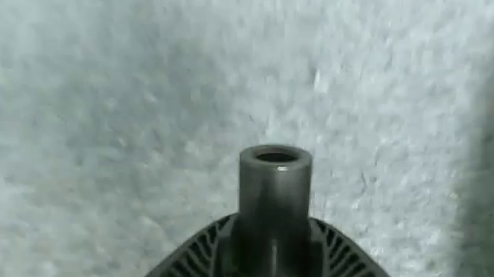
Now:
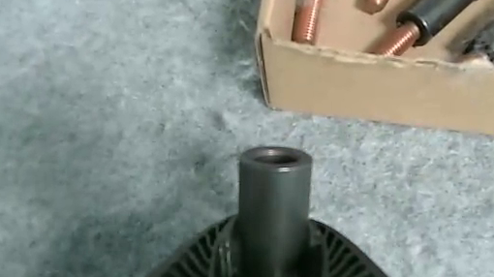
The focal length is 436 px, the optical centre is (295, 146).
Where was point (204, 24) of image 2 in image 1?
[436, 272]
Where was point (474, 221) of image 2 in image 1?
out of view
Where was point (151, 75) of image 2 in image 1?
out of view
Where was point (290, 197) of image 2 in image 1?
moved
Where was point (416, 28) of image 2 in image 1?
out of view
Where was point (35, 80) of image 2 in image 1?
out of view
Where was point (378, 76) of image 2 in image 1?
out of view
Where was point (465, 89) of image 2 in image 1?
out of view
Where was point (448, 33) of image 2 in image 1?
out of view
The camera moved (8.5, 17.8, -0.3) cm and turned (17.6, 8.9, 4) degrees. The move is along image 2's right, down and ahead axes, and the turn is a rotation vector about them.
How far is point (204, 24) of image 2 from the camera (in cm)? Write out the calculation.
Same point in image 1: (436, 272)
Lens distortion: small
Corrected for the turn = (436, 272) rotated by (-17.6, -8.9, -4) degrees = (393, 418)
Disparity in y = 418 - 24 = 394 px
Pixels from centre = 418 - 146 = 272 px
Depth = (focal length * move down - pixels from centre * move ahead) / disparity = (436 * 17.8 - 272 * (-0.3)) / 394 = (7760.8 - (-81.6)) / 394 = 7842.4 / 394 = 19.9 cm
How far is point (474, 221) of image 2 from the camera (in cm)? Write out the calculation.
Same point in image 1: out of view, so can't triangulate
Estimated depth ≈ 16.2 cm
